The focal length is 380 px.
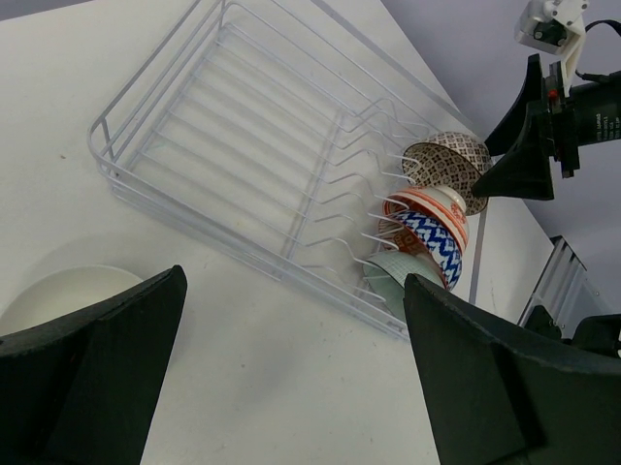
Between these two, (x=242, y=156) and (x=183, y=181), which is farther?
(x=242, y=156)

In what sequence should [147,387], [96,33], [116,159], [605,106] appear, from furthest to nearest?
1. [96,33]
2. [116,159]
3. [605,106]
4. [147,387]

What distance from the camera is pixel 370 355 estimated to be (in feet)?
1.53

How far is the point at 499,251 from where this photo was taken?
65.0 centimetres

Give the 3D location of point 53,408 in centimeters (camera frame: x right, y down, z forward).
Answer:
(-5.0, 3.4, 7.4)

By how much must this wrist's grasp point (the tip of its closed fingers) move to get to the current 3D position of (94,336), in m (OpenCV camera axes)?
(-0.044, 0.006, -0.062)

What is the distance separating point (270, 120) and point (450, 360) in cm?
43.9

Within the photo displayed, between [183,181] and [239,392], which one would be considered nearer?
[239,392]

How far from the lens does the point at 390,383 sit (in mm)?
470

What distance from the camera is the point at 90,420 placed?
8.6cm

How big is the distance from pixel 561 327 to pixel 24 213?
80.7 centimetres

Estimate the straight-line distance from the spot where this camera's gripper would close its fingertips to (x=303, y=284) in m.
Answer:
0.30

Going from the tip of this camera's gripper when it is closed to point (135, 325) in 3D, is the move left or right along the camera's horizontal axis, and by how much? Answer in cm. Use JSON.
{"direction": "left", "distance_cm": 4.4}

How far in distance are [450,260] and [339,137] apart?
0.804 ft

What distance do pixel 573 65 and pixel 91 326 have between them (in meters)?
0.41

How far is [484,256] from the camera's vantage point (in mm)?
627

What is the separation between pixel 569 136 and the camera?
0.33 meters

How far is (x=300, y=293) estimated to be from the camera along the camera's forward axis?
0.44 meters

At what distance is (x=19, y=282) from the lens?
0.32 metres

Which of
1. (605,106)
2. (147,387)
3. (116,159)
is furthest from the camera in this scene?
(116,159)

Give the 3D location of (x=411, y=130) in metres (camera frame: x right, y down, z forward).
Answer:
(0.169, -0.173, 0.624)

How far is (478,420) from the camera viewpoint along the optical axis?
0.08 m

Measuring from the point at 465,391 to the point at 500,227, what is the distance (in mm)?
655

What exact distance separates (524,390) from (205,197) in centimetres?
39.1

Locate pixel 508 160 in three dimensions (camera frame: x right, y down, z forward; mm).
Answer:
(194, -73, 367)

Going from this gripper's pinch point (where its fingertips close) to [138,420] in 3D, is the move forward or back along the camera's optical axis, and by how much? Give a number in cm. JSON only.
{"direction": "back", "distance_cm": 3.9}

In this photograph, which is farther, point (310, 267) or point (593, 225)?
point (593, 225)
